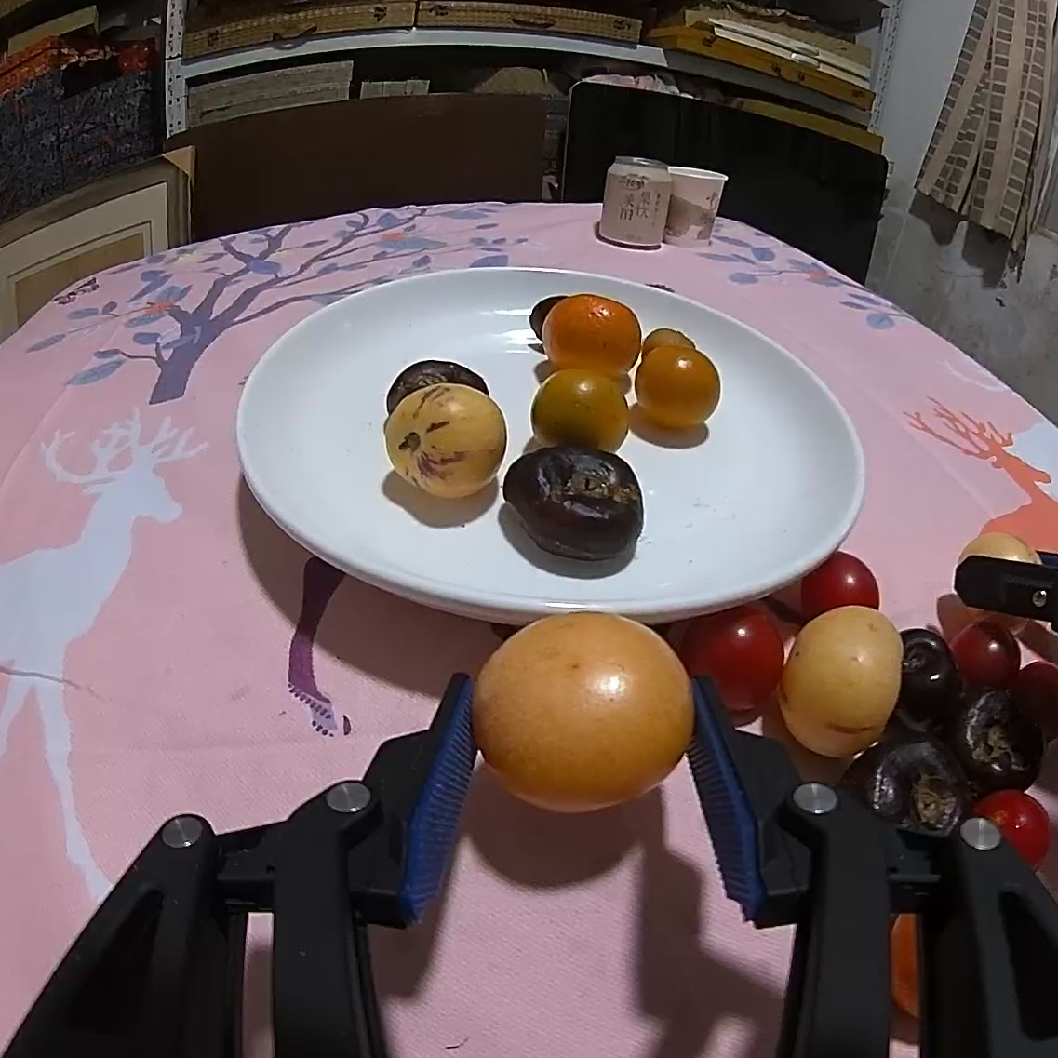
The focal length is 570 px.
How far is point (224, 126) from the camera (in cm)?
80.9
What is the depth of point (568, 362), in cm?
25.2
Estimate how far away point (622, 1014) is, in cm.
9.7
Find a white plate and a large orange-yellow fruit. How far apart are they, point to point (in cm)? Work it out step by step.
White plate: at (774, 531), depth: about 20.3 cm
Large orange-yellow fruit: at (582, 713), depth: about 10.0 cm
Gap across the image: about 8.0 cm
Depth gap = 20.3 - 10.0 = 10.3 cm
Distance = sqrt(gap across the image^2 + depth gap^2) = sqrt(8.0^2 + 10.3^2) = 13.0 cm
